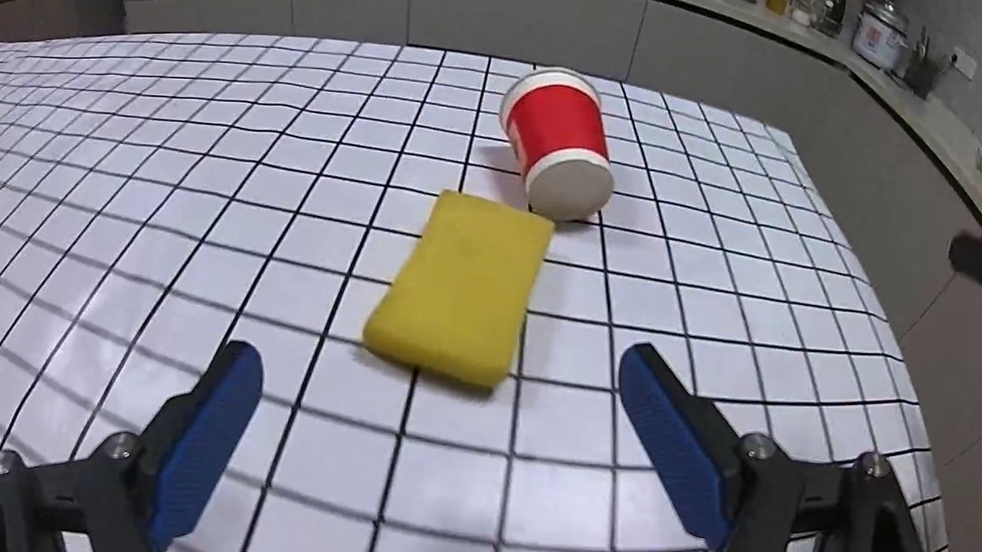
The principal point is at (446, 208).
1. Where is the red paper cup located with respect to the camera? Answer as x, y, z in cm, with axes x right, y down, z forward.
(7.0, -4.3, 26.5)
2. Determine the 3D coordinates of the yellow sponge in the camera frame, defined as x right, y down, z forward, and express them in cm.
(1.2, 3.3, 21.5)
